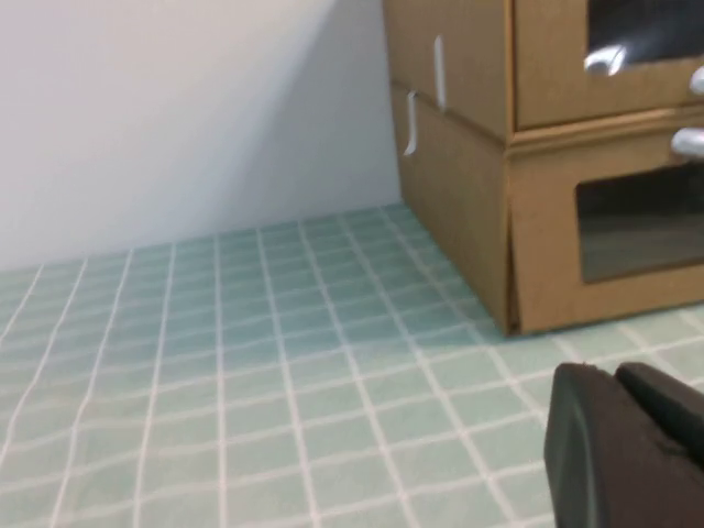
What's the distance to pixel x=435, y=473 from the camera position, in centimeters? around 37.9 centimeters
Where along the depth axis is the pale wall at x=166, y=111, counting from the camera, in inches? around 28.7 inches
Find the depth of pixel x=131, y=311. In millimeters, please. around 626 millimeters
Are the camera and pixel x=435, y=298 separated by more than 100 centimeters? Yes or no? no
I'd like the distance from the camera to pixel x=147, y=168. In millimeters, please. around 750 millimeters
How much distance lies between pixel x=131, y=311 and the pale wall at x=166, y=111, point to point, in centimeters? around 23.5 centimeters
